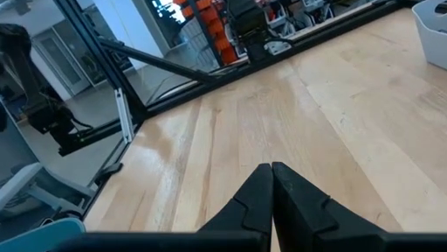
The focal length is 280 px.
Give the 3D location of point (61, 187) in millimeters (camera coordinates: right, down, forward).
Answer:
(-721, 275, 1307)

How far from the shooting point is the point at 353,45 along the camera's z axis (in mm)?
584

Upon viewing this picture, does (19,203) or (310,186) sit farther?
(19,203)

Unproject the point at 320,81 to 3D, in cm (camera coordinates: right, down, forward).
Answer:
(18.1, -8.2, 51.4)

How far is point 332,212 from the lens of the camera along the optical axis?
0.211ft

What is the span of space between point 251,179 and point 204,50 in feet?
9.914

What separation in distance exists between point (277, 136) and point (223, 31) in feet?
8.256

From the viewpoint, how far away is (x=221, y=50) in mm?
2881

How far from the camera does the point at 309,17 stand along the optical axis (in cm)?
222.4

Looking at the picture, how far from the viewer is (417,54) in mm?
435

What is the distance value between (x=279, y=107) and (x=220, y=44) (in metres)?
2.478

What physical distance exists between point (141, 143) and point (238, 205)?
62.6cm

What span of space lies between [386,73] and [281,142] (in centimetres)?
20.6

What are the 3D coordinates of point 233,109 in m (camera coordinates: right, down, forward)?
(0.022, -0.033, 0.585)

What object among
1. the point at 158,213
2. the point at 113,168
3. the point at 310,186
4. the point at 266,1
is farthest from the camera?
the point at 266,1

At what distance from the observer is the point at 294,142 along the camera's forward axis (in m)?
0.393

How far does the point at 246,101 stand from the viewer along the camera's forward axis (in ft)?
1.951

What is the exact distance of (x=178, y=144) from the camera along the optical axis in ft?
1.843

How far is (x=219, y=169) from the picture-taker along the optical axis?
0.422 metres

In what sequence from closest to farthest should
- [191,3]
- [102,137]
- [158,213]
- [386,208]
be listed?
1. [386,208]
2. [158,213]
3. [102,137]
4. [191,3]

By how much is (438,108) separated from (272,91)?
30.7 centimetres

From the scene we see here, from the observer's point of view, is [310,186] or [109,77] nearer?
[310,186]

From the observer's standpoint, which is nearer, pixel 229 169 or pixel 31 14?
pixel 229 169
